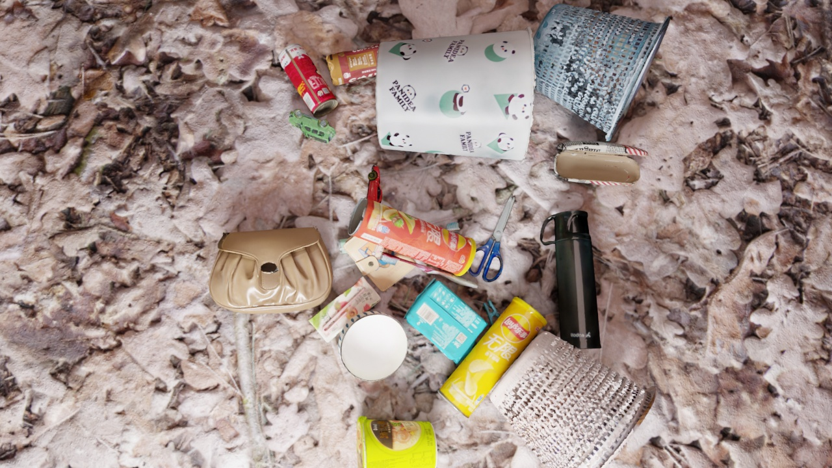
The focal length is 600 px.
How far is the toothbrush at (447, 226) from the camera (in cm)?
107.8
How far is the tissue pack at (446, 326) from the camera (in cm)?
104.3
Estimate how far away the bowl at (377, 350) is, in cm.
101.5
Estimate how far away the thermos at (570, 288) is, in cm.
106.5
